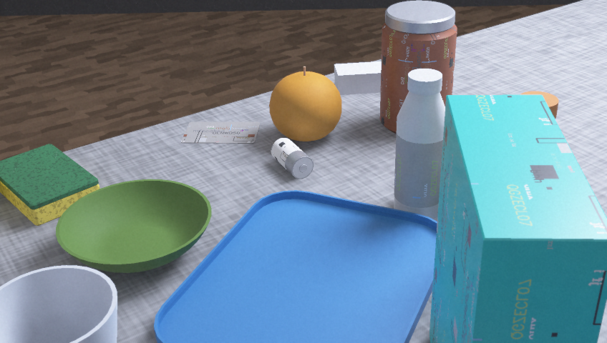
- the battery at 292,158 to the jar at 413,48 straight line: 176 mm
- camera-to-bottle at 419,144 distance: 670 mm
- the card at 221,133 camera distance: 881 mm
